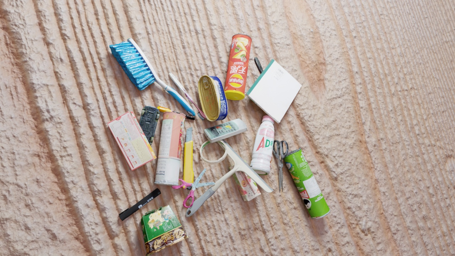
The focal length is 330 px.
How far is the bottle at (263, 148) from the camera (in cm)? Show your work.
Edges: (266, 115), (259, 174)
Actual span parallel to the image plane ~ 19.8 cm
Span in pixels = sqrt((266 - 259)**2 + (174 - 115)**2) = 59 px
Distance from the camera = focal length * actual span / span in pixels = 330 * 19.8 / 59 = 110.7 cm
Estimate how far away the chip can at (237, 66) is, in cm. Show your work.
Edges: (242, 34), (233, 100)
Actual span parallel to the image plane ~ 22.3 cm
Span in pixels = sqrt((242 - 233)**2 + (100 - 34)**2) = 67 px
Distance from the camera = focal length * actual span / span in pixels = 330 * 22.3 / 67 = 109.8 cm
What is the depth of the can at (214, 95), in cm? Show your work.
Edges: (207, 75), (216, 120)
Actual span parallel to the image plane ~ 14.7 cm
Span in pixels = sqrt((216 - 207)**2 + (120 - 75)**2) = 46 px
Distance from the camera = focal length * actual span / span in pixels = 330 * 14.7 / 46 = 105.5 cm
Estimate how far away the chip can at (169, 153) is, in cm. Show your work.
Edges: (174, 112), (166, 185)
Actual span parallel to the image plane ~ 21.8 cm
Span in pixels = sqrt((174 - 166)**2 + (185 - 112)**2) = 73 px
Distance from the camera = focal length * actual span / span in pixels = 330 * 21.8 / 73 = 98.5 cm
